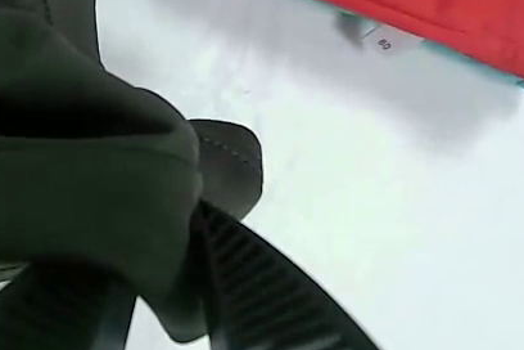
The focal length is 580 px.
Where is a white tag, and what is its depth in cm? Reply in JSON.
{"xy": [385, 39], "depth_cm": 21.7}
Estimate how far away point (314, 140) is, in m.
0.216
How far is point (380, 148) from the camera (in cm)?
22.2
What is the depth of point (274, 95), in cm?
21.3
